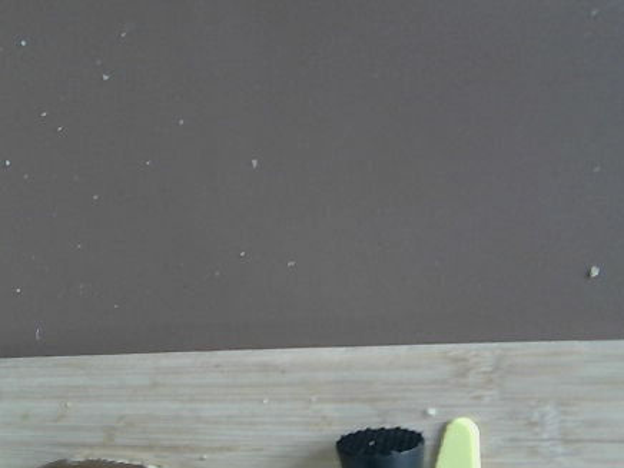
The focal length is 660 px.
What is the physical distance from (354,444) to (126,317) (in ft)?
0.416

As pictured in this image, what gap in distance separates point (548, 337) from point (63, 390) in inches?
8.25

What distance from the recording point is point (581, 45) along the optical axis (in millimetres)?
258

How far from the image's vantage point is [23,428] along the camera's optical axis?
0.981ft

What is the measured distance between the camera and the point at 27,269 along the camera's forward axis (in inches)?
12.57

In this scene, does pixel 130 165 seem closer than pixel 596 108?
No

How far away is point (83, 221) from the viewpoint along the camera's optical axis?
312 mm

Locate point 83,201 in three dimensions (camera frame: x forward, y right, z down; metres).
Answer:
(0.312, -0.108, -0.016)

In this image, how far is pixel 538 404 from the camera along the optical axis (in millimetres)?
244

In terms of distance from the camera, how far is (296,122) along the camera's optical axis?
11.25 inches

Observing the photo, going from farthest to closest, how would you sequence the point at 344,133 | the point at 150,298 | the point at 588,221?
the point at 150,298 → the point at 344,133 → the point at 588,221

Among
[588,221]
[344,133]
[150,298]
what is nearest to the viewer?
[588,221]

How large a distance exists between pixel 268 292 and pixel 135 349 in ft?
0.233

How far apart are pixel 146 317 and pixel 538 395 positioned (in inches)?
6.74

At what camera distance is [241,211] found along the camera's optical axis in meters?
0.292

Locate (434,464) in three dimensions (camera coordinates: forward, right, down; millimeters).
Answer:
(250, 47, 88)

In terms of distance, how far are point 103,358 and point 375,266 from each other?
12.7 centimetres

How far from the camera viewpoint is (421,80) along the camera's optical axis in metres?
0.273

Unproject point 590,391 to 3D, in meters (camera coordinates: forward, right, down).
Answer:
(0.240, 0.100, 0.057)

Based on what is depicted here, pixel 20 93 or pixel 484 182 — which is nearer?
pixel 484 182

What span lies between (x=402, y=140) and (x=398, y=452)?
0.123 meters

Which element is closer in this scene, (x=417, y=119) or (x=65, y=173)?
(x=417, y=119)

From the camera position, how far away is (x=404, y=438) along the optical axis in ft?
0.796
